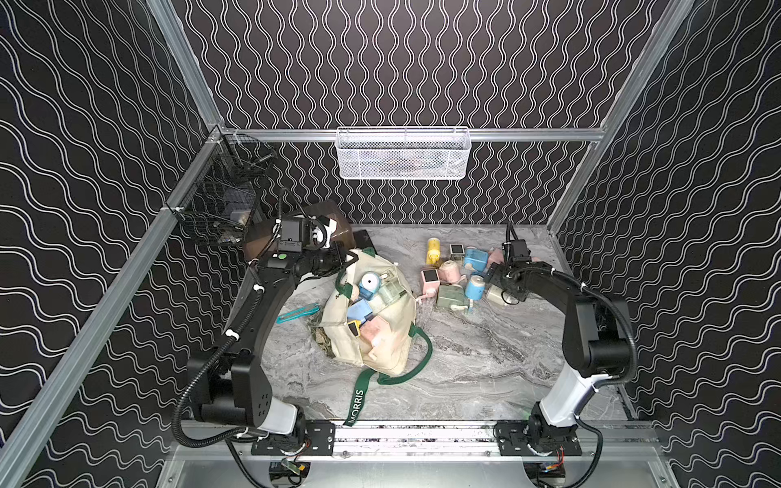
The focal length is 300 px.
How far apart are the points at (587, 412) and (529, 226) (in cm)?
69.6
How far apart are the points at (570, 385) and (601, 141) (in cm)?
78.0
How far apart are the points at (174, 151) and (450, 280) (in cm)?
85.5
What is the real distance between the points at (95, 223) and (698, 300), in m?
1.797
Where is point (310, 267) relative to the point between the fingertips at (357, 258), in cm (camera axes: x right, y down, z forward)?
-9.2, 2.1, -13.3
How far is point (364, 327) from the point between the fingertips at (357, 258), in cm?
22.4
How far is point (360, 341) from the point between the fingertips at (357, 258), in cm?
25.9
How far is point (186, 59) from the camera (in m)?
0.773
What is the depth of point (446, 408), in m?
0.808
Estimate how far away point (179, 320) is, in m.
0.784
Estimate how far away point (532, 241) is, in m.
1.185
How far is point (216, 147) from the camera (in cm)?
88.9
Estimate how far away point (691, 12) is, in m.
0.690
